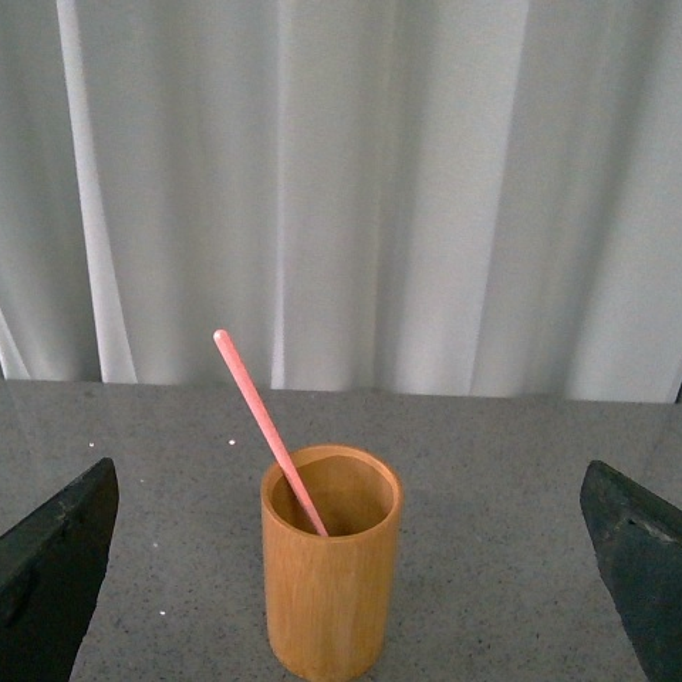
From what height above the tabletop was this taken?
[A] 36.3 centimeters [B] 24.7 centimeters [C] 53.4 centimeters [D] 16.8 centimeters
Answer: A
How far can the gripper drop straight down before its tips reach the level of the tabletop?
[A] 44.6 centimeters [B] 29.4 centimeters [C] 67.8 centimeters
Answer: B
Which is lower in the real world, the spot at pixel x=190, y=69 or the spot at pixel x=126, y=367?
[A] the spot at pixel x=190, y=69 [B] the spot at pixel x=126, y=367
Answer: B
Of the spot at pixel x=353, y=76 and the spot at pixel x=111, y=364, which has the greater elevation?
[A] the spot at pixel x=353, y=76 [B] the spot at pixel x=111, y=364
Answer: A
